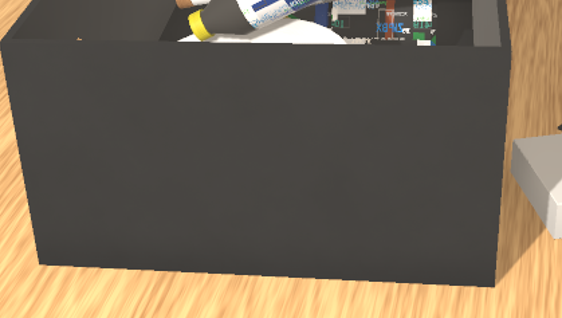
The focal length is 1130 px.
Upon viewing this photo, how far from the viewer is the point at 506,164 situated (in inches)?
44.25

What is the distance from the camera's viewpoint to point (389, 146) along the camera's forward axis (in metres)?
0.899

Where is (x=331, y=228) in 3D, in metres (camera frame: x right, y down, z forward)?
(0.043, 0.058, 0.946)

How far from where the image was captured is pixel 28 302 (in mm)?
961

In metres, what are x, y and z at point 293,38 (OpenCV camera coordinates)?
(0.012, -0.120, 1.118)

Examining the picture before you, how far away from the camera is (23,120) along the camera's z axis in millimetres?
928

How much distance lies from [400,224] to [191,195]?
176mm

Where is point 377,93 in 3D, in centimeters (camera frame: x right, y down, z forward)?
(7.5, -5.1, 87.5)

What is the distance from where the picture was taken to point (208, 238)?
0.968 metres

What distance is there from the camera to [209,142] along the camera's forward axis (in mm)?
917

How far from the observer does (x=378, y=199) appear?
0.925 metres

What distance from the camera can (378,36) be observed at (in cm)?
128.3

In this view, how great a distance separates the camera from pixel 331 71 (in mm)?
870
